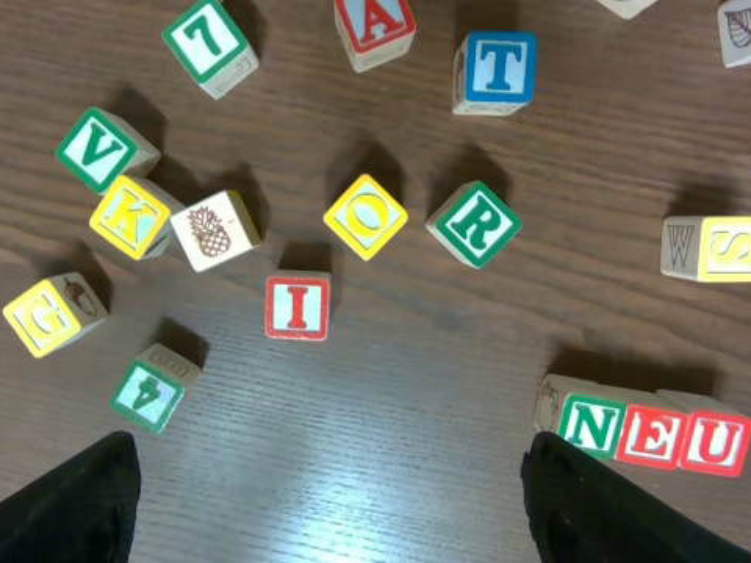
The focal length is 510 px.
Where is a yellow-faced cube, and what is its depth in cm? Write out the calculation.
Location: (365, 218)
Edges: (342, 195), (389, 239)
Span in pixels = √((389 - 342)² + (239 - 195)²) = 64 px
Real span ≈ 3.0 cm
Distance from the camera = focal length × real span / span in pixels = 510 × 3.0 / 64 = 23.9 cm
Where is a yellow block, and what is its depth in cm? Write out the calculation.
Location: (43, 319)
Edges: (23, 292), (61, 345)
Span in pixels = √((61 - 23)² + (345 - 292)²) = 65 px
Real span ≈ 3.1 cm
Distance from the camera = focal length × real span / span in pixels = 510 × 3.1 / 65 = 24.3 cm
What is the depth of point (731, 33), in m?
0.240
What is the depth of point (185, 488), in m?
0.290
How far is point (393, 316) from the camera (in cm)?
27.2
